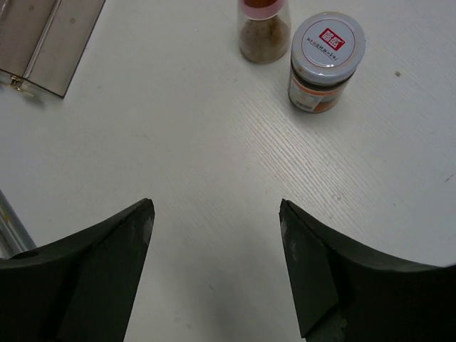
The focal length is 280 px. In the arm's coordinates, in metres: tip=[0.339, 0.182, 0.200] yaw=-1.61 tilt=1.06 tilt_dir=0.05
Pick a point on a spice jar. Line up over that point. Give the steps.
Spice jar: at (328, 44)
Where the gripper would land: (246, 214)
Error right in the image ≈ 0.080 m
Error up in the image ≈ 0.141 m
Image right, in the arm's axes = (cos(yaw), sin(yaw)) = (cos(-1.61), sin(-1.61)) = (-0.039, -0.999)
Image up, in the arm's axes = (-sin(yaw), cos(yaw)) = (0.999, -0.039)
Move = error right × image right + error up × image up = 0.080 × (-0.039, -0.999) + 0.141 × (0.999, -0.039) = (0.138, -0.085) m
New position = tip + move = (0.339, 0.182) + (0.138, -0.085) = (0.477, 0.097) m
Length of the move = √(0.138² + (-0.085)²) = 0.162 m
Lined up before the move (within 0.02 m)? 0.162 ≥ 0.02, so no
